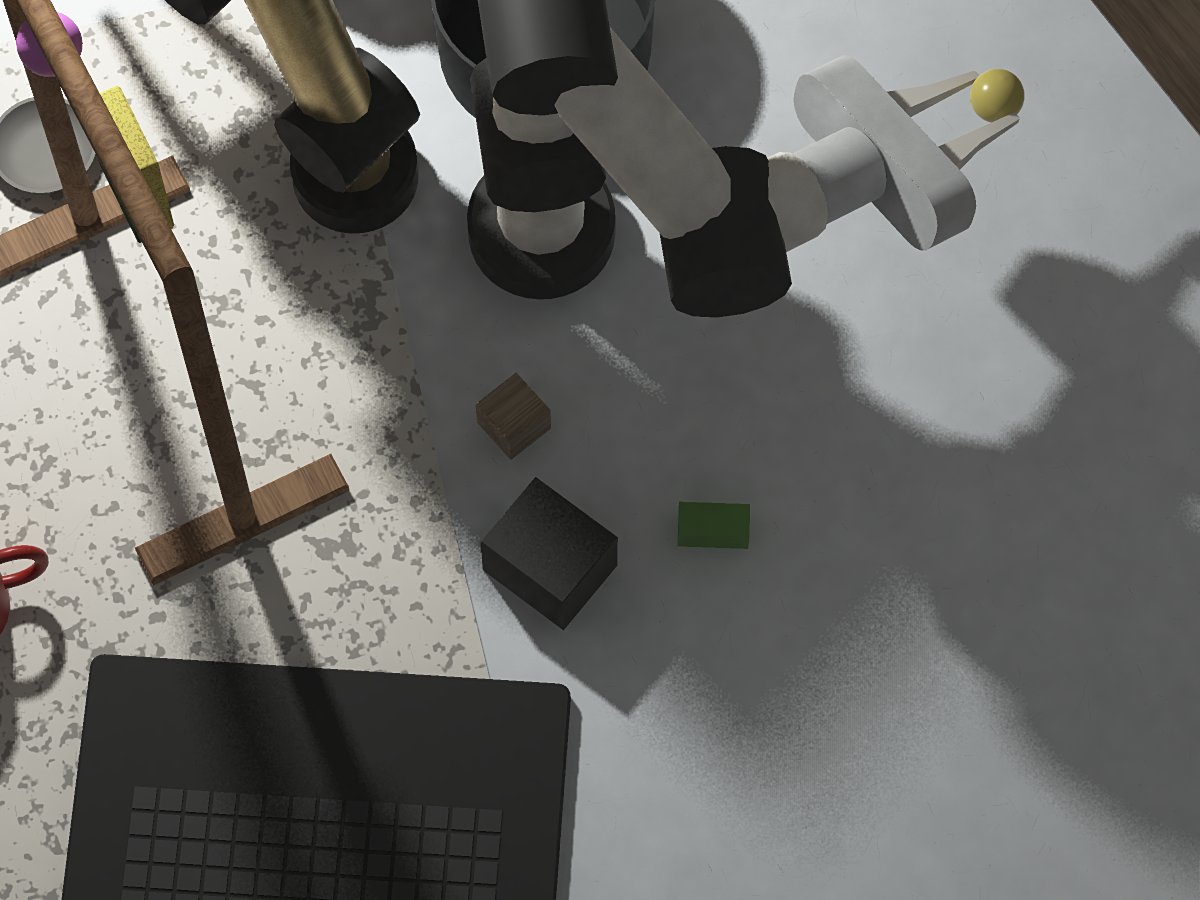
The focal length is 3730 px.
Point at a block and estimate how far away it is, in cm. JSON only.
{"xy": [713, 525], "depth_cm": 272.0}
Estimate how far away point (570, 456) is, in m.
2.767
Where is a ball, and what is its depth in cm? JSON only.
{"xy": [996, 94], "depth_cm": 270.4}
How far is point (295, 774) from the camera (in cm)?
266.6
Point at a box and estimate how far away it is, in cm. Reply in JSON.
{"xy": [549, 553], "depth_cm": 267.3}
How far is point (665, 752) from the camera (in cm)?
268.5
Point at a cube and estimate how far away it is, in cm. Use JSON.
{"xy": [513, 416], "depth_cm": 273.7}
